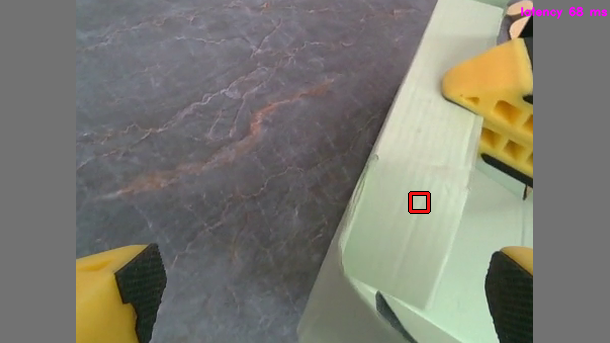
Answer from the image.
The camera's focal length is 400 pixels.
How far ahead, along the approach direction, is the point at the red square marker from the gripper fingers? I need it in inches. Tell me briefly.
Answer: I'd say 1.9 inches.
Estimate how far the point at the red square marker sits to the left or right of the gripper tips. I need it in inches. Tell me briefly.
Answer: Just about 1.3 inches right.
